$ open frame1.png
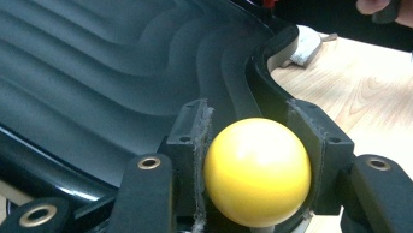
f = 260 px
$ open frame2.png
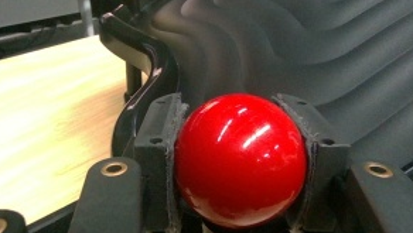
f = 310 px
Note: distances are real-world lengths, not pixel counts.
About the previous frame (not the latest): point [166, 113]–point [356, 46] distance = 0.449 meters
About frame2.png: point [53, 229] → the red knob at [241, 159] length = 0.044 meters
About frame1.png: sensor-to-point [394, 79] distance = 0.366 meters
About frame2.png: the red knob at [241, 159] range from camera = 0.074 meters
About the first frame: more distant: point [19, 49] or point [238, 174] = point [19, 49]
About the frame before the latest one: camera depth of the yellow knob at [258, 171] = 0.073 meters
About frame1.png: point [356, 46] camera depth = 0.468 meters
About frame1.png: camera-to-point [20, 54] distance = 0.165 meters
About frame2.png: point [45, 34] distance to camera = 1.972 meters
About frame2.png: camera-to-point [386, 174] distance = 0.071 meters
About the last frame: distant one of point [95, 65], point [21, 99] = point [95, 65]
